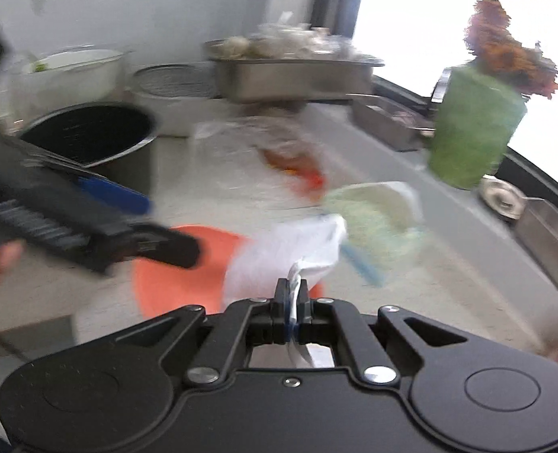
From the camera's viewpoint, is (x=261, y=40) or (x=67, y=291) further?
(x=261, y=40)

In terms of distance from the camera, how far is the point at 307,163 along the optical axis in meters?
0.47

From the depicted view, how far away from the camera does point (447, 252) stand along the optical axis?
0.34 metres

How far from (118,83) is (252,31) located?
35.6 centimetres

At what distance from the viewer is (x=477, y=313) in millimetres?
309

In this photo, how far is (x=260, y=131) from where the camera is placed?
438 mm

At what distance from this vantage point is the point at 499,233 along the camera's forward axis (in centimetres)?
28.8

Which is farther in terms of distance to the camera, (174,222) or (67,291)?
(174,222)

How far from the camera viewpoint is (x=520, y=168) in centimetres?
35.9

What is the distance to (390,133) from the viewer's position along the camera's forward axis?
15.55 inches

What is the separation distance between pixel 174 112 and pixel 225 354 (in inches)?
19.76

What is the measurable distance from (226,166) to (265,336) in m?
0.35

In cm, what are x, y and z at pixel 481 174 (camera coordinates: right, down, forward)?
(26.4, -6.6, 32.3)

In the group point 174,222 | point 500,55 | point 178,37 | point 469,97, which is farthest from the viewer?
point 178,37

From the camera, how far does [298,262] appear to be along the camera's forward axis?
0.463 ft

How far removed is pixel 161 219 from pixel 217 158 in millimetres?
117

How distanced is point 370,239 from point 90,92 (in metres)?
0.50

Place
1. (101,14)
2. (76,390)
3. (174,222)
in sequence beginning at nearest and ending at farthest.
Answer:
1. (76,390)
2. (174,222)
3. (101,14)

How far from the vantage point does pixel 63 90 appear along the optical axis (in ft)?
1.19

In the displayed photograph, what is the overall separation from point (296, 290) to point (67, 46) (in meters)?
0.73

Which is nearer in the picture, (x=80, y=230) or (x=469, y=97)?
(x=80, y=230)

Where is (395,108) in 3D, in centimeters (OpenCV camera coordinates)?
(19.6, -20.0, 45.4)

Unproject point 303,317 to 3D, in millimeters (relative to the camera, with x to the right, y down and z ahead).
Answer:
(8, 32, 101)
